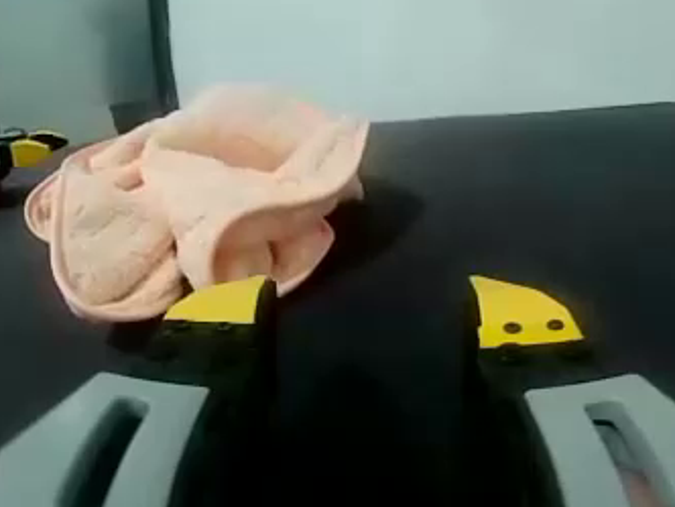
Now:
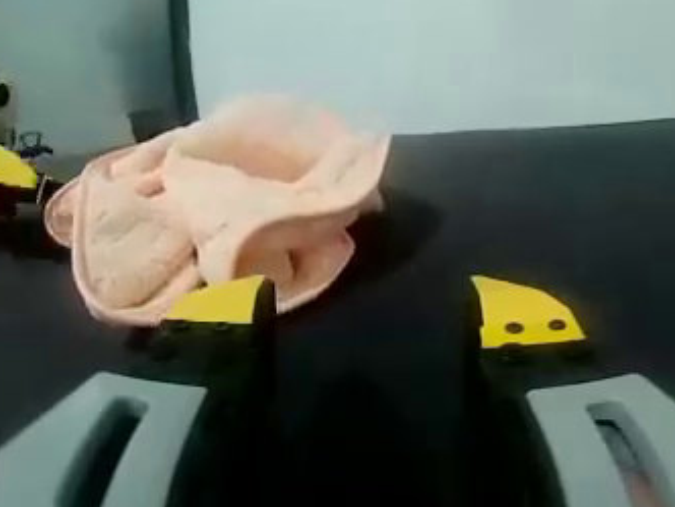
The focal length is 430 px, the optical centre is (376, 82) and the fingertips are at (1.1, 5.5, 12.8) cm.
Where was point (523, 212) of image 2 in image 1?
[506, 198]
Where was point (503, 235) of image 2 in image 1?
[490, 223]
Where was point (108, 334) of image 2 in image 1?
[89, 331]
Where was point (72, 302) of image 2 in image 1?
[51, 299]
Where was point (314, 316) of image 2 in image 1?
[296, 306]
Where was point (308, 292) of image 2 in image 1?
[288, 282]
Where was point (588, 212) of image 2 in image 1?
[574, 197]
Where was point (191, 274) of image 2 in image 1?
[171, 267]
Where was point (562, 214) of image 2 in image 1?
[546, 199]
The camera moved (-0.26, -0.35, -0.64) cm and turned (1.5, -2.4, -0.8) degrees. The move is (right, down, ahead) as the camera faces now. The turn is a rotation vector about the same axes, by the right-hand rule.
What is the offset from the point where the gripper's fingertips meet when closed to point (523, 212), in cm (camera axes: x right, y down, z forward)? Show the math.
Match in image 1: (506, 198)
Lens distortion: too large to triangulate
Estimated depth ≈ 28.6 cm
Right of the camera ≈ 10.5 cm
Down from the camera ≈ 9.3 cm
From the fingertips = (right, down, depth) - fingertips = (10.5, 9.3, 28.6) - (1.1, 5.5, 12.8) = (9.4, 3.8, 15.8) cm
Between the fingers? no
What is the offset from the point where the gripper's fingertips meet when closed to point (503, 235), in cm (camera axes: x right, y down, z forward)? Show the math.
Match in image 1: (490, 223)
Lens distortion: too large to triangulate
Estimated depth ≈ 25.4 cm
Right of the camera ≈ 8.1 cm
Down from the camera ≈ 9.7 cm
From the fingertips = (right, down, depth) - fingertips = (8.1, 9.7, 25.4) - (1.1, 5.5, 12.8) = (7.0, 4.2, 12.6) cm
Between the fingers? no
